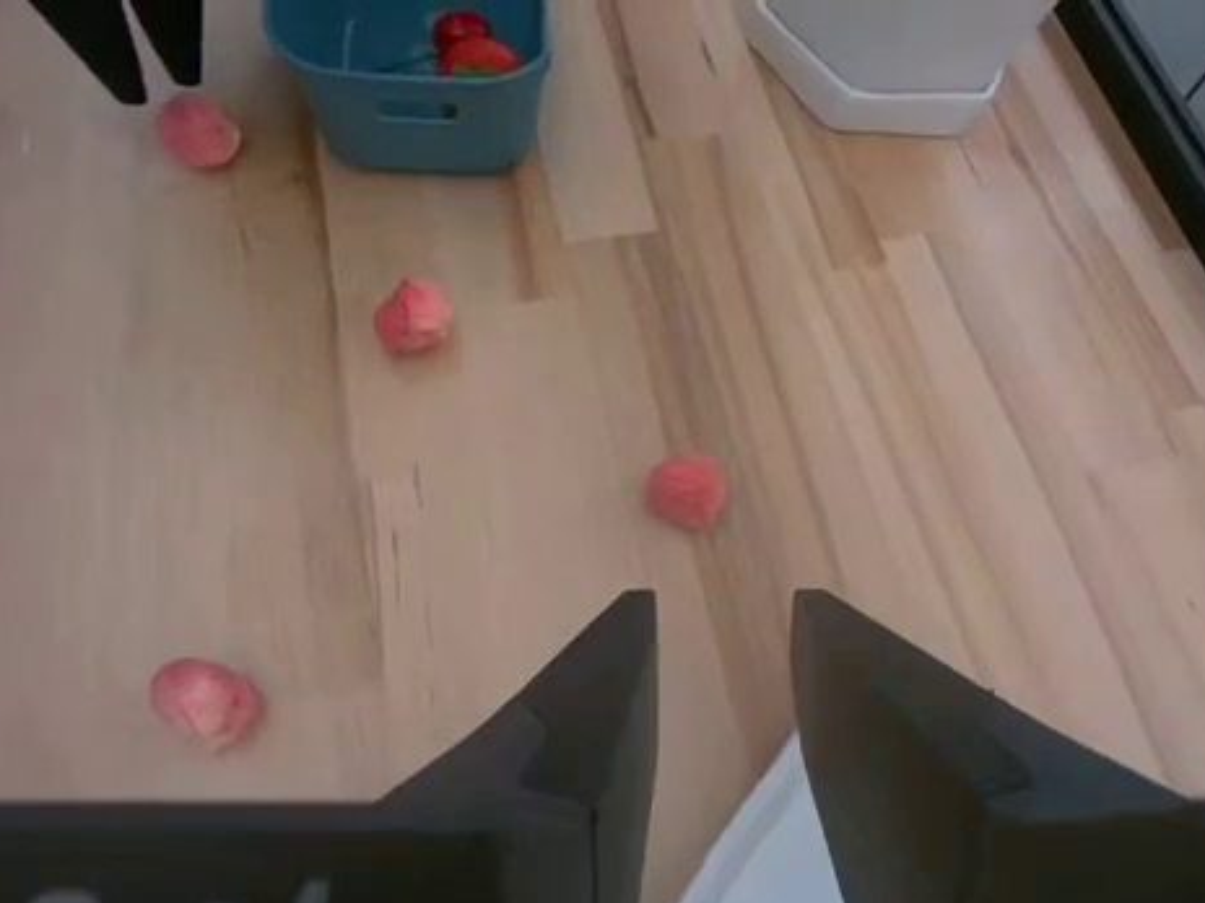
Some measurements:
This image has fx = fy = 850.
| sensor-to-small pink toy fruit near (203, 696) distance | 25 cm |
| the small pink toy fruit near (203, 696) size along longest axis | 3 cm |
